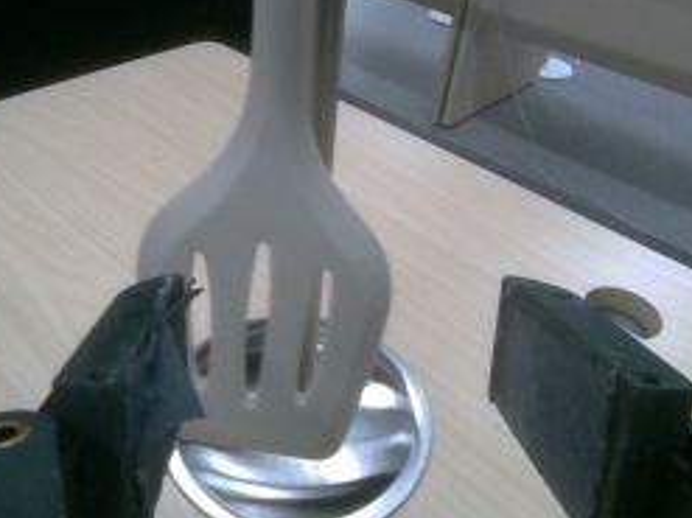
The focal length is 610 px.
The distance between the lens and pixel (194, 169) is 49.3 cm.
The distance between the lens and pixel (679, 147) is 199.8 cm.
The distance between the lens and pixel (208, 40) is 77.7 cm.
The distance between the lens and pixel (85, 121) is 53.3 cm.
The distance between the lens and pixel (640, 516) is 7.5 cm.
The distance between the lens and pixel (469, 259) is 44.2 cm.
